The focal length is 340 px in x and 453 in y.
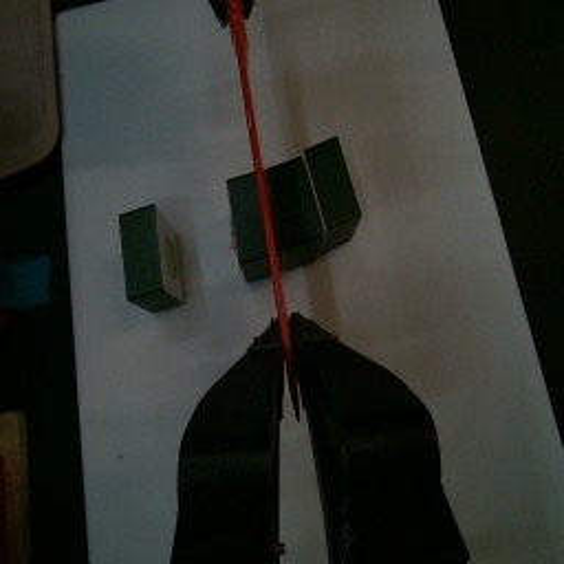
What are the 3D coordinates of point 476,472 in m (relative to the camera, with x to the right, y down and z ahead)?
(0.097, 0.071, 0.168)

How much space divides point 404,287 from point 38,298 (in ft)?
0.692

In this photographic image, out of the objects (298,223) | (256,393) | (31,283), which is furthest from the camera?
(31,283)

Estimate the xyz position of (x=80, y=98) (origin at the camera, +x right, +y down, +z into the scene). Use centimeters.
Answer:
(-13.4, -9.1, 22.1)

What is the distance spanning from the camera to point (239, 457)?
70 millimetres

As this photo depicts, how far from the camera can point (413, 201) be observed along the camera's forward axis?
0.195 meters

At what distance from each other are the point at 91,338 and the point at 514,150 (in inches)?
10.17

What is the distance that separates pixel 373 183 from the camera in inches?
7.82

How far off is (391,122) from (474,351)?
4.33 inches

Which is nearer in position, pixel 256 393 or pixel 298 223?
pixel 256 393

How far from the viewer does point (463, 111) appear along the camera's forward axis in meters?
0.204

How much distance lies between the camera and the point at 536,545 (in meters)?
0.161

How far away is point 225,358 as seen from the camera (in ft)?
0.607

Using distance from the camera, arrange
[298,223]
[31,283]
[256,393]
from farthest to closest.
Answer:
[31,283], [298,223], [256,393]

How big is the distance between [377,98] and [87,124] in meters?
0.185

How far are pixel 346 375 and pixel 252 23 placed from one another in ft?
0.664

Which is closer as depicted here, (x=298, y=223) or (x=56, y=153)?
(x=298, y=223)

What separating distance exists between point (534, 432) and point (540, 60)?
0.548 feet

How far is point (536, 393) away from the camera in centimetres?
17.3

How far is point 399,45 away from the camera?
21.5cm

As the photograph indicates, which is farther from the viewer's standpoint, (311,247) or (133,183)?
(133,183)

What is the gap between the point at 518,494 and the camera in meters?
0.165

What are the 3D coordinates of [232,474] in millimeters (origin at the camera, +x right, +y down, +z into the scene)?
(-11, 30, 70)
